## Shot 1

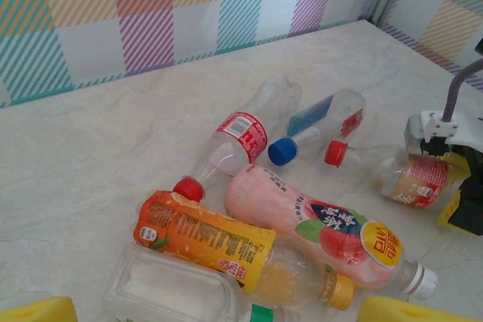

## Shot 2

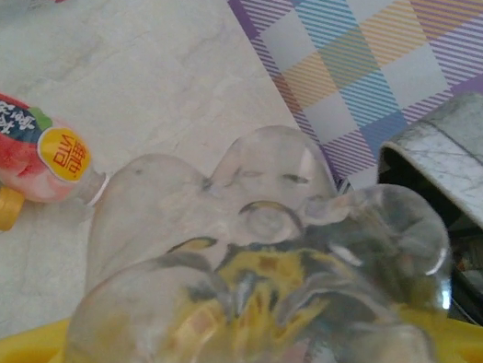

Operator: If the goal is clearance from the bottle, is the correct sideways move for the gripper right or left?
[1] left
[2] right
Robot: [2] right
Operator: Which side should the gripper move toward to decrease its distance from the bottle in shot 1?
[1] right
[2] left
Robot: [1] right
